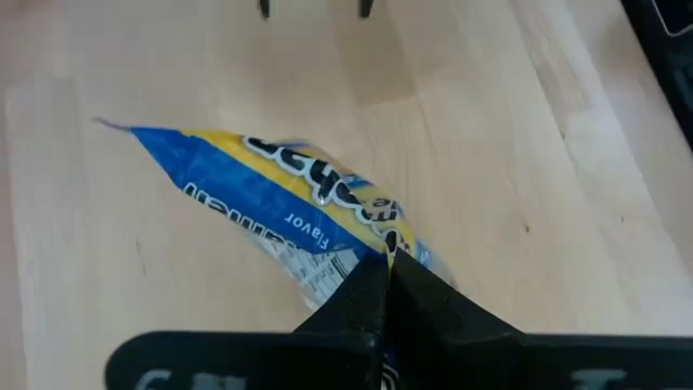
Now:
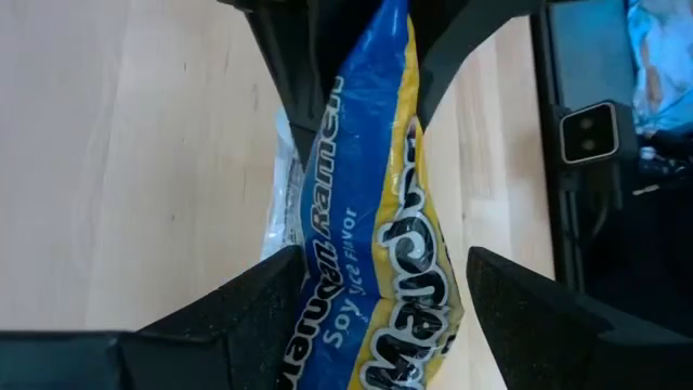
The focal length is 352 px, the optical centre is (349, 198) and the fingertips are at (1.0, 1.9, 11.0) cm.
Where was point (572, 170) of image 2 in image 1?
[681, 42]
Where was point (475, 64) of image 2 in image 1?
out of view
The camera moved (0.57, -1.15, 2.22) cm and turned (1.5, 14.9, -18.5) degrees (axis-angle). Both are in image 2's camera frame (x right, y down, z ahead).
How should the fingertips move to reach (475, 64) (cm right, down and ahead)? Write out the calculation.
In image 1: out of view, so can't triangulate
Depth by eye ≈ 30.4 cm
Right of the camera ≈ 11.0 cm
Down from the camera ≈ -11.7 cm
Offset = (right, down, depth) - fingertips = (11.0, -11.7, 30.4) - (1.0, 1.9, 11.0) = (10.0, -13.6, 19.4) cm
Would the fingertips close on that exact spot? no
